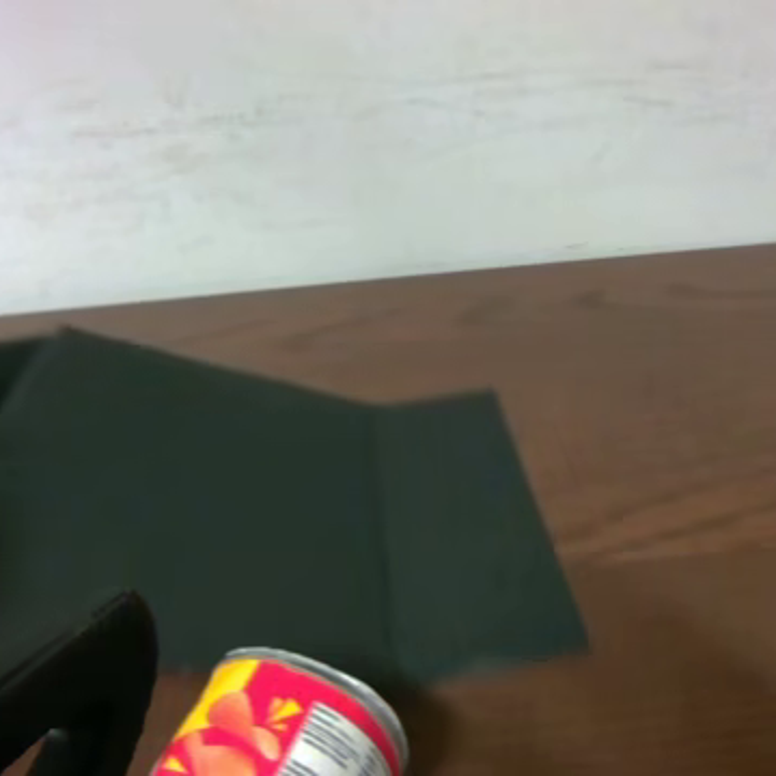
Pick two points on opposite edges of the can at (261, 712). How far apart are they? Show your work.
Physical span ≈ 5.8 cm
Endpoints: (190, 712), (393, 712)
Span in pixels = 393 - 190 = 203 px
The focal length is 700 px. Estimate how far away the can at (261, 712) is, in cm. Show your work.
Depth = focal length · physical span / span in pixels = 700 · 5.8 / 203 = 20.0 cm
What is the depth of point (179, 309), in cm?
59.4
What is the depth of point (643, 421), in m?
0.405
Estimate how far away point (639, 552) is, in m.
0.319
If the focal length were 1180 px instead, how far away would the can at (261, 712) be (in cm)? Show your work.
Depth = focal length · physical span / span in pixels = 1180 · 5.8 / 203 = 33.7 cm
